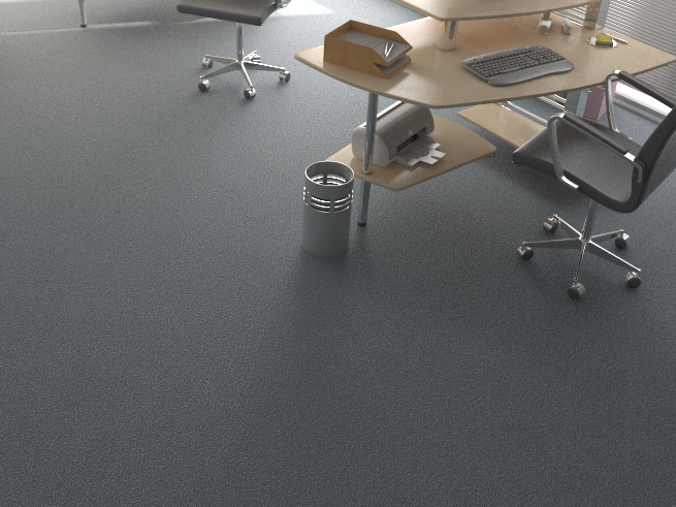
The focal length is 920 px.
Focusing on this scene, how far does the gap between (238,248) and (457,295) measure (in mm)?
971

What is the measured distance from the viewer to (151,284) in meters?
3.76

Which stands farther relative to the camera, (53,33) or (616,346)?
(53,33)

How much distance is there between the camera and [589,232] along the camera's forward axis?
3974 mm

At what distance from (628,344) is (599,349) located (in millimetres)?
130

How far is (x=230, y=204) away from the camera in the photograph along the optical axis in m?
4.29

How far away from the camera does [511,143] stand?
4.67 metres

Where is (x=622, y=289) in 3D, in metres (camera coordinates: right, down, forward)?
(1.21, 0.15, 3.94)

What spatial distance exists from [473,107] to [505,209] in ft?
2.64

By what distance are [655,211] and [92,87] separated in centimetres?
313

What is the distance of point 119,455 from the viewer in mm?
3011

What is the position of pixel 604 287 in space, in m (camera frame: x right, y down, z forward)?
(1.14, 0.15, 3.94)

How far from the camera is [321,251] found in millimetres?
3968

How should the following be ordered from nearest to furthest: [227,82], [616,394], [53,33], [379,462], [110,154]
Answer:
[379,462]
[616,394]
[110,154]
[227,82]
[53,33]

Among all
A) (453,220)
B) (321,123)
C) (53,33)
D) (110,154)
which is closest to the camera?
(453,220)

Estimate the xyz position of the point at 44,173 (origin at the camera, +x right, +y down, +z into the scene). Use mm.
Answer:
(-1425, -386, 4412)

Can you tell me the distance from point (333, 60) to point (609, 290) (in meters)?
1.53

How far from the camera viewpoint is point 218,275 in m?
3.84

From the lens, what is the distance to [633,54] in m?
4.17

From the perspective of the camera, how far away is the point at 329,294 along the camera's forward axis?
3.78m

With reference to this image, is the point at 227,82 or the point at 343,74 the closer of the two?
the point at 343,74

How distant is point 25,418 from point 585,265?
7.92ft

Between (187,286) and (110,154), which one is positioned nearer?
(187,286)
